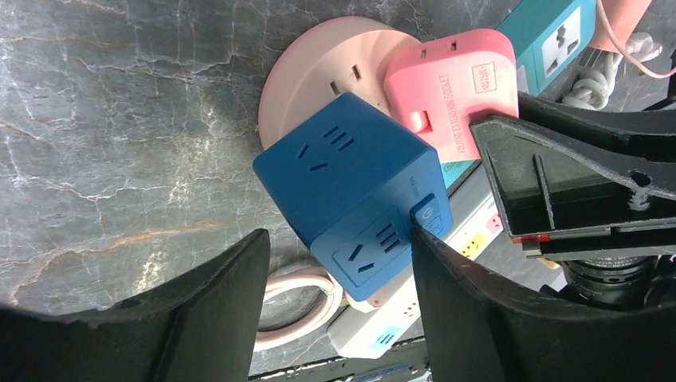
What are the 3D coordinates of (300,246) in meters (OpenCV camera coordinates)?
(-0.031, 0.039, 0.251)

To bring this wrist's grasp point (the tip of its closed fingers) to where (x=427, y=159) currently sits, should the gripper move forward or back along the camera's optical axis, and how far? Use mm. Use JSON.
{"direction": "back", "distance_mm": 24}

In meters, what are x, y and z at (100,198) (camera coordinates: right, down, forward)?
(-0.113, 0.003, 0.159)

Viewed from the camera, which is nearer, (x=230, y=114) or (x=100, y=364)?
(x=100, y=364)

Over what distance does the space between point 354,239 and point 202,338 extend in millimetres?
63

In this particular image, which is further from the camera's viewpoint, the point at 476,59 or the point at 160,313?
the point at 476,59

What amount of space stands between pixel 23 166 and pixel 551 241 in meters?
0.257

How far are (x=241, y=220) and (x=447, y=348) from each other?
146 millimetres

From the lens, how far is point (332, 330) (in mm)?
331

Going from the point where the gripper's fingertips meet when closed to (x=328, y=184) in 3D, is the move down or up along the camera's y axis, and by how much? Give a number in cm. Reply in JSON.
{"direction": "up", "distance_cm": 2.1}

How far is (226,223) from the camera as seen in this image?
20.4cm

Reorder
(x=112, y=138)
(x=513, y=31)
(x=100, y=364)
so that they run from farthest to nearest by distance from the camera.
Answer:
(x=513, y=31), (x=112, y=138), (x=100, y=364)

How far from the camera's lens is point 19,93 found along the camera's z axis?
0.405 feet

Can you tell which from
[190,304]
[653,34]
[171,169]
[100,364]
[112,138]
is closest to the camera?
[100,364]

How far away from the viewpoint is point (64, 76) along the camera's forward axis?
0.128m

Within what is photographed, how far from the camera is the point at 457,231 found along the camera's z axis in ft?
0.999

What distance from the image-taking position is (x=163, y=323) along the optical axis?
6.0cm

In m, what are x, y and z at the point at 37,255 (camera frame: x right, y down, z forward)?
(-0.141, 0.029, 0.158)

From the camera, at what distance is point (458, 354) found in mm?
90

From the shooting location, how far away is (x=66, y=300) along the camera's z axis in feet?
0.583

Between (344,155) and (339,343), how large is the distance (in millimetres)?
250

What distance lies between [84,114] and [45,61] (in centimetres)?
2.2

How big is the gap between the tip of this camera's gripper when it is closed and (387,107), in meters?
0.071

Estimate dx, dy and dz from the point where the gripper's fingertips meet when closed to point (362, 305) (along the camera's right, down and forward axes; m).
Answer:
(0.019, 0.081, 0.155)

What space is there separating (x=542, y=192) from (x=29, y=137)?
23.3 centimetres

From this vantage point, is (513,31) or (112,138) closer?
(112,138)

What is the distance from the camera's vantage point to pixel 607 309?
254 millimetres
